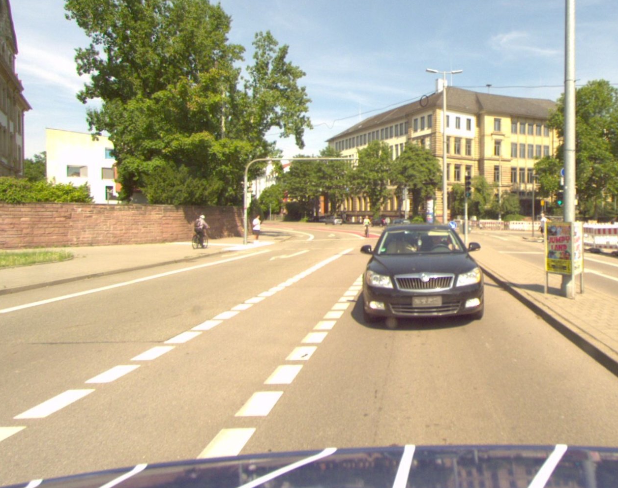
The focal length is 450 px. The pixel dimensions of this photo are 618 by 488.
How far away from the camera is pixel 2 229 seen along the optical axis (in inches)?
940

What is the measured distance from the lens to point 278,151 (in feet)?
112

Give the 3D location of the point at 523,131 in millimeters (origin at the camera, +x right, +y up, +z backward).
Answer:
(38075, 19892, -72155)

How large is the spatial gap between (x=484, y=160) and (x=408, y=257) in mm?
70448

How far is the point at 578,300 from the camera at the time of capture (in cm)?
701

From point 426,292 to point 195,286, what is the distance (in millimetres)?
8138

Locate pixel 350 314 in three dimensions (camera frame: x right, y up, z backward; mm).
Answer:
(806, -1233, -7918)

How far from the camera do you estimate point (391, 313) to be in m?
5.90

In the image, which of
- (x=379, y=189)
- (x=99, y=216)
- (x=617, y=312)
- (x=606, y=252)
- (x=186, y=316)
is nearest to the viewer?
(x=617, y=312)

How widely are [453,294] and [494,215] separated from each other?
61122 millimetres

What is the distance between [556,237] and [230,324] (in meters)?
5.58

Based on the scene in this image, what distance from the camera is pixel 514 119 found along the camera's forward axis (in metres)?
71.7

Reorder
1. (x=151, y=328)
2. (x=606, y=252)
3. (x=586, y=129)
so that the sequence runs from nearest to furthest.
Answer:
(x=151, y=328) < (x=606, y=252) < (x=586, y=129)

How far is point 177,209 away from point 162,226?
1492 mm

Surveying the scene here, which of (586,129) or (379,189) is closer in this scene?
(586,129)

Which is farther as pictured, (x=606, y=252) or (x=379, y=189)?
(x=379, y=189)

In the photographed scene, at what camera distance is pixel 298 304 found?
927cm

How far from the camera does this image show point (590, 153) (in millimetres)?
51211

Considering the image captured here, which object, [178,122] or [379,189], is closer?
[178,122]

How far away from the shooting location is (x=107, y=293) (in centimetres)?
1215

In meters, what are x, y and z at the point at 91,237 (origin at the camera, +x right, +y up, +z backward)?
(-10.64, 0.41, -26.37)

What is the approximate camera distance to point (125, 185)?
59104 millimetres

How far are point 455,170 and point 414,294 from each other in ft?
230
